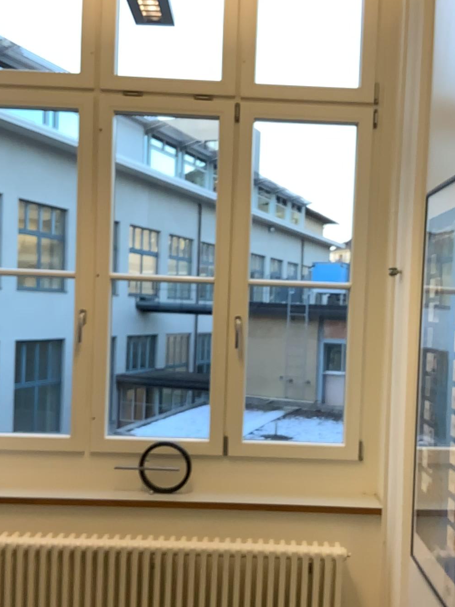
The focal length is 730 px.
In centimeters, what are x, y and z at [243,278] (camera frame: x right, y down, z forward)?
(7, -11, 326)

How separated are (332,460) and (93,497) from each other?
3.51 ft

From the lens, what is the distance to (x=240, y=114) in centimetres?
330

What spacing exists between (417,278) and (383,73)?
3.68 ft

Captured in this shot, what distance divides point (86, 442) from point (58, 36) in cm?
259

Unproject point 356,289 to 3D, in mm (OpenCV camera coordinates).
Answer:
(584, -65, 3306)

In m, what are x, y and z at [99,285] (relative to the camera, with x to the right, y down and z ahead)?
(-0.57, -0.08, 3.34)

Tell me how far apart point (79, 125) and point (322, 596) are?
90.0 inches

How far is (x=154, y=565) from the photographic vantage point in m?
2.98

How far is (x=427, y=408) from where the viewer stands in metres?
2.36

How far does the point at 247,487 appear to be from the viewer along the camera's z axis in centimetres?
321

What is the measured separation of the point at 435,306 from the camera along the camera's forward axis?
2344mm

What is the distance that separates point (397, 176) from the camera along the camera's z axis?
9.89 feet

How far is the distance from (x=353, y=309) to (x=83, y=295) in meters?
1.21

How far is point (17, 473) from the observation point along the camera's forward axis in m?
3.26

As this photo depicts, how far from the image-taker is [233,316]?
3.24 meters

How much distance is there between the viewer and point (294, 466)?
328 centimetres
